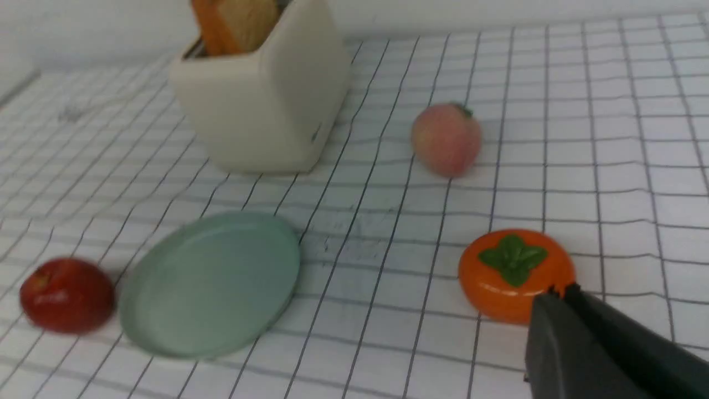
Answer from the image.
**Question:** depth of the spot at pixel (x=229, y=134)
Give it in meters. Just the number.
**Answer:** 0.561

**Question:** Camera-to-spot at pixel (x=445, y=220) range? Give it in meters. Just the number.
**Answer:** 0.508

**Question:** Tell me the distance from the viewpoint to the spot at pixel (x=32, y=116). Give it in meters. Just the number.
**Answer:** 0.925

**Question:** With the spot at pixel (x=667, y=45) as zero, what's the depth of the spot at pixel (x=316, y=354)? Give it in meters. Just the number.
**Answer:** -0.192

